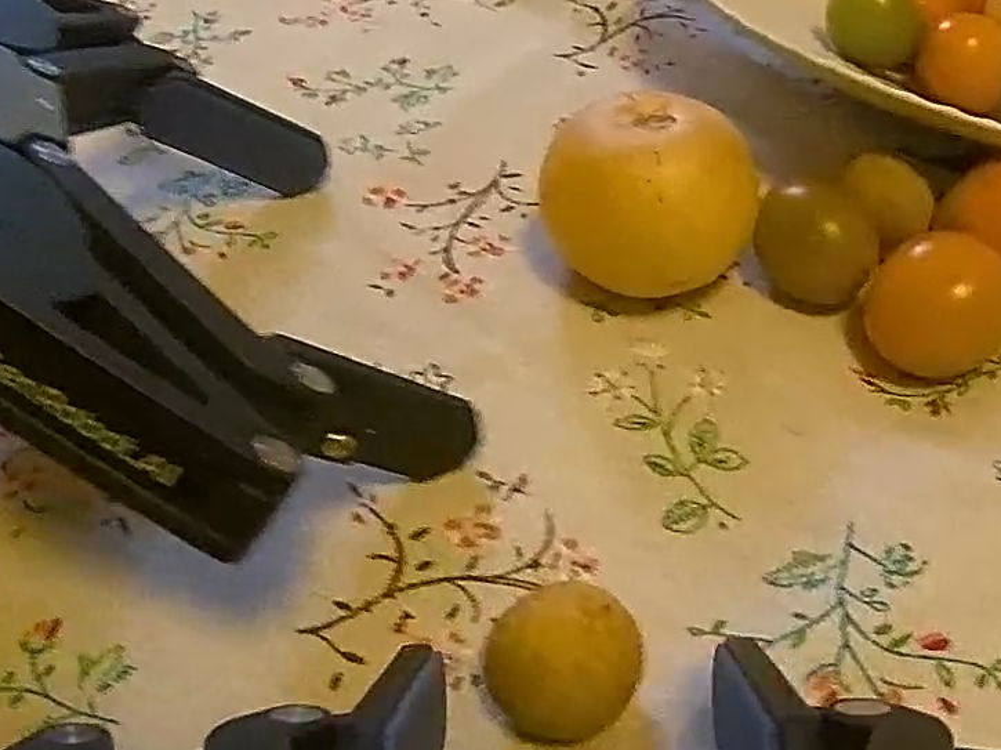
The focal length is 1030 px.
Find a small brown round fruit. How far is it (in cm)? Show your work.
Pixel: (811, 236)
Opposite edges: (756, 227), (876, 263)
Size in pixels = sqrt((876 - 756)^2 + (263 - 227)^2) = 125 px
Actual size: about 2.9 cm
Depth = focal length * actual size / size in pixels = 1030 * 2.9 / 125 = 23.9 cm
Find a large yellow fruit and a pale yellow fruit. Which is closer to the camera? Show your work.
Large yellow fruit: pixel (650, 187), depth: about 21.8 cm
Pale yellow fruit: pixel (566, 654), depth: about 15.5 cm
Compare the depths: 15.5 < 21.8
Closer: pale yellow fruit
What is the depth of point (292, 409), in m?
0.161
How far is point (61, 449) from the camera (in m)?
0.131
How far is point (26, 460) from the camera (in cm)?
20.3
